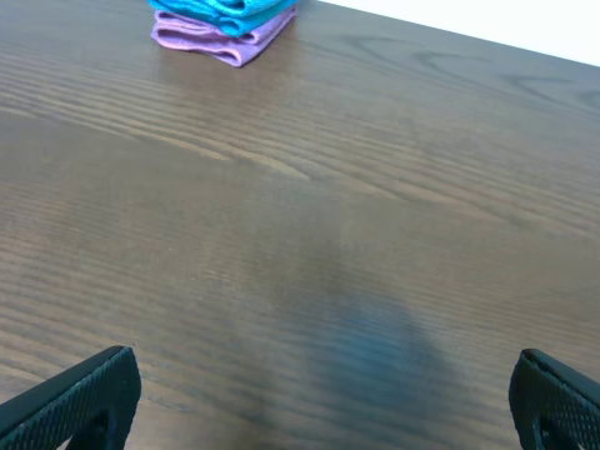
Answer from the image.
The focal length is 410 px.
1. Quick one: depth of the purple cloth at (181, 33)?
40.6 cm
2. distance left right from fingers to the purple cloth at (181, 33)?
left: 14.1 cm
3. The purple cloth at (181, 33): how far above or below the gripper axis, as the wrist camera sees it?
up: 6.7 cm
